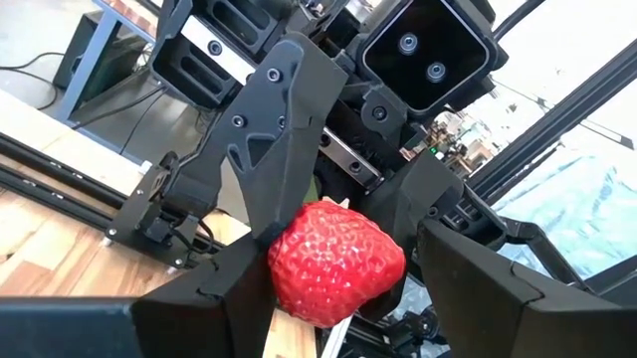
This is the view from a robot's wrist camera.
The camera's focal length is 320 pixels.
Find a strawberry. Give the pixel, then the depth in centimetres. [332, 264], 7.5 cm
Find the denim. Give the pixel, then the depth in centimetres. not visible
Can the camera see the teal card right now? no
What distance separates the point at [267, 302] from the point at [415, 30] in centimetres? 11.8
